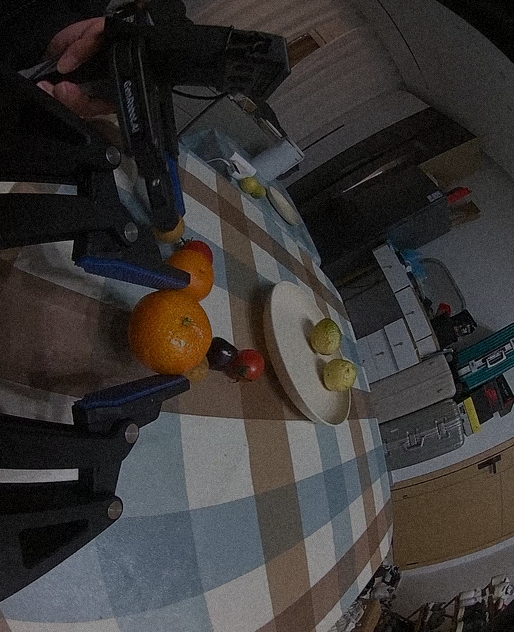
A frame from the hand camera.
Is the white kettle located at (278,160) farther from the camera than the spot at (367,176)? Nope
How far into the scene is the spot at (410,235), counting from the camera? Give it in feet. Approx. 6.5 feet
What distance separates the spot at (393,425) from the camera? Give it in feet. Approx. 4.9 feet
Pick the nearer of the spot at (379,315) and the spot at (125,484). The spot at (125,484)
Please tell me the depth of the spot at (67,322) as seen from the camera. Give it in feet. Approx. 0.4 feet
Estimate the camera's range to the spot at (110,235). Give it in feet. Approx. 0.2 feet
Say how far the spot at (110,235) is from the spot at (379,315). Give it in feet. Approx. 8.2 feet
